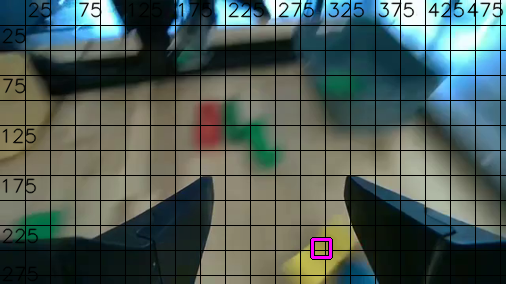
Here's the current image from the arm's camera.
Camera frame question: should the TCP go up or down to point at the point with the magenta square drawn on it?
Down.

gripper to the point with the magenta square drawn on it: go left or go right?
Right.

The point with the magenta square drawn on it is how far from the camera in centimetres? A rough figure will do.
Roughly 24 centimetres.

